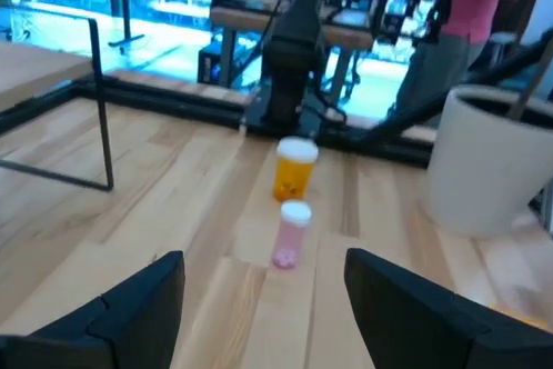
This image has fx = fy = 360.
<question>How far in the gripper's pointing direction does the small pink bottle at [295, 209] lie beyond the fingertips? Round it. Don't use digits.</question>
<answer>twenty centimetres</answer>
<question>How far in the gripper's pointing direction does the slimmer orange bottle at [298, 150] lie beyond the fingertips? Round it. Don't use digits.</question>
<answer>thirty centimetres</answer>
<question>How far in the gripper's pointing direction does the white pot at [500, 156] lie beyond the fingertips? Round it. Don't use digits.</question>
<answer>twenty-five centimetres</answer>
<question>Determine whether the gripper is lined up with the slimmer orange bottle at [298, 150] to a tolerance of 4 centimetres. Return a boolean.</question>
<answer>false</answer>
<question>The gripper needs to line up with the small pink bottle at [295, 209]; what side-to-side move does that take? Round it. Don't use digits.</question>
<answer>five centimetres to the right</answer>
